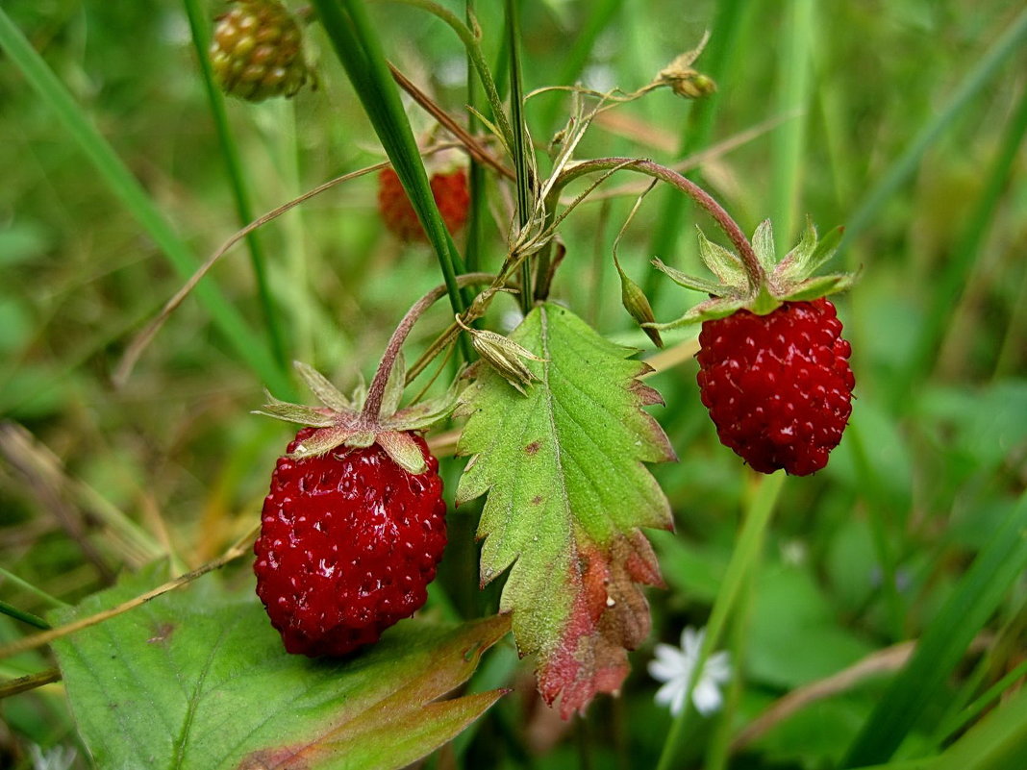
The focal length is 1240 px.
(1) will need to grip the strawberry stem at pixel column 688, row 190, how wide is it
Tell me briefly.
Solution: About 0.001m, judging by the image.
(2) What width must the gripper clear to close on the hairy stem at pixel column 402, row 337? Tell me briefly.
Solution: Maybe 0.001m.
(3) width of the serrated green leaf at pixel column 567, row 501? Answer in a sentence.
Solution: It measures about 0.013m.
(4) Planning a pinch grasp: is the wild strawberry fruit at pixel column 350, row 516 narrower than the 0.026m finger gap? Answer yes or no.
Solution: Yes
(5) Work out how far the green sepal at pixel column 704, row 313 is from the wild strawberry fruit at pixel column 350, row 516. Tell me briefly.
Solution: Around 0.025m, point to point.
(6) Measure longest side of the serrated green leaf at pixel column 567, row 501. Tell me briefly.
Solution: Best guess, 0.025m.
